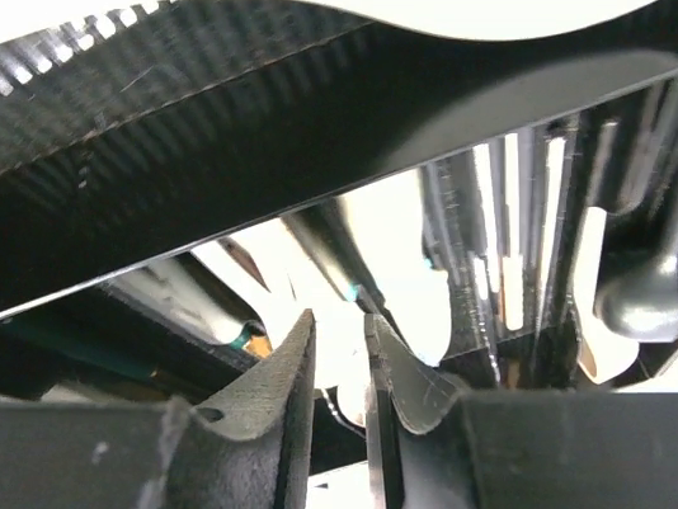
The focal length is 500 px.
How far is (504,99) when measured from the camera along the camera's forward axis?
0.313 ft

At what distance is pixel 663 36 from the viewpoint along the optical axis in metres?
0.09

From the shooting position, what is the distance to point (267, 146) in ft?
0.35

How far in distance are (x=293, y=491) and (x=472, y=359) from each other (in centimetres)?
25.9

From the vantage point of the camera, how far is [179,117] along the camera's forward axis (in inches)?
4.44

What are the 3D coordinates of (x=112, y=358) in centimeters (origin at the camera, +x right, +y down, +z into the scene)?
(-8.9, 4.1, 19.7)

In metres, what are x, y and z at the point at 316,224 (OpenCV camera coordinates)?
(-0.006, -0.009, 0.148)

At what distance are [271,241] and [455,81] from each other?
0.240 feet

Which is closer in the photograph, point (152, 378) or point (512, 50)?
point (512, 50)

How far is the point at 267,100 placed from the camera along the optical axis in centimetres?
11.0

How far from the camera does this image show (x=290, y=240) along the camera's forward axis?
0.492 ft

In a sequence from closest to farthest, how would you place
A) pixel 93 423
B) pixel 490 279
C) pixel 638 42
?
pixel 93 423
pixel 638 42
pixel 490 279

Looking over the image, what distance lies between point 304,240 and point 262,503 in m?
0.10

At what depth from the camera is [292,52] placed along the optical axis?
0.11 m

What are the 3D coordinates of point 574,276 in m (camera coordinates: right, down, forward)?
(0.103, 0.009, 0.214)

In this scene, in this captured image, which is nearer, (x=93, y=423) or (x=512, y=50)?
(x=93, y=423)

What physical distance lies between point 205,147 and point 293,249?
0.168 feet

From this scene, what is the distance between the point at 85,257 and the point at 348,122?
0.206ft

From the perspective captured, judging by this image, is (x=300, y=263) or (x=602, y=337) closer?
(x=300, y=263)

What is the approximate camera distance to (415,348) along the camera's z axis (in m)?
0.26

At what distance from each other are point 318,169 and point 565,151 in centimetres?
9.4

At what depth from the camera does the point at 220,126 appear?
4.36 inches

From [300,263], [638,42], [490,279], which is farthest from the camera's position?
[490,279]
